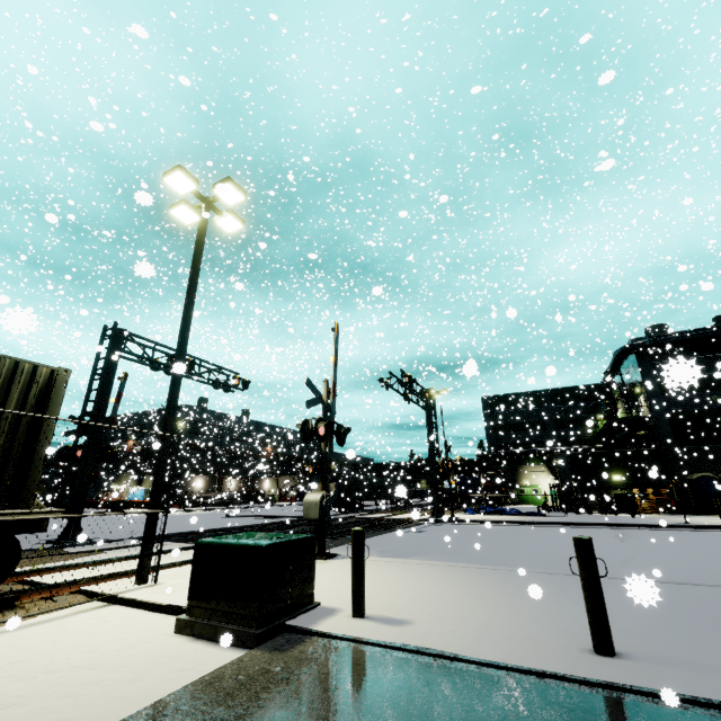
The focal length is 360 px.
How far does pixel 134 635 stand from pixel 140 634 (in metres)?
0.07

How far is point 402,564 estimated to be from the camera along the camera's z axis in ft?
29.3

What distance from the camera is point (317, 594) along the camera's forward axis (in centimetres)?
645

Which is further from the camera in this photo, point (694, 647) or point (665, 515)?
point (665, 515)

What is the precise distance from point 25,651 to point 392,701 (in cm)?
474

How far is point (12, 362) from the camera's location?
662 centimetres

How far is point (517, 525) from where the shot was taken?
21.3m

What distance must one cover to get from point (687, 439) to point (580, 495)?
382 inches

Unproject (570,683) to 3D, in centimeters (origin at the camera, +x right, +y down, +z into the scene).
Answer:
(205, 315, 352)

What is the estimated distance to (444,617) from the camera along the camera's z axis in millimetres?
5141

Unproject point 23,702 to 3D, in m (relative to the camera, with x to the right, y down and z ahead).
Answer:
(-3.21, 3.25, 3.43)

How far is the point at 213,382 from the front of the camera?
22219 mm

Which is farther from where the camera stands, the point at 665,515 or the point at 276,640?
the point at 665,515

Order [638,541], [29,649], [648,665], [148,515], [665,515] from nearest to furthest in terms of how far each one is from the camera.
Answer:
[648,665], [29,649], [148,515], [638,541], [665,515]

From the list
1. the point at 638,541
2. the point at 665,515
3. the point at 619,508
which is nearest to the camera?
the point at 638,541

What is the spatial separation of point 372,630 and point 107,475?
61634 millimetres

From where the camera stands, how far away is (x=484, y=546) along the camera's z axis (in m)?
13.6

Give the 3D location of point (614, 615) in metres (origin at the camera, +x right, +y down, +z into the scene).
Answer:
(3.65, 3.67, 5.18)

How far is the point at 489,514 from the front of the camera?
26391 mm

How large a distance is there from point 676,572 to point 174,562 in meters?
12.5

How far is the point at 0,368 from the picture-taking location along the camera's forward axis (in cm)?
643

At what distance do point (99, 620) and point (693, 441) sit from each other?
39.7 m

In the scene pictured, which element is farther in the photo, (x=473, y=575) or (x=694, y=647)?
(x=473, y=575)
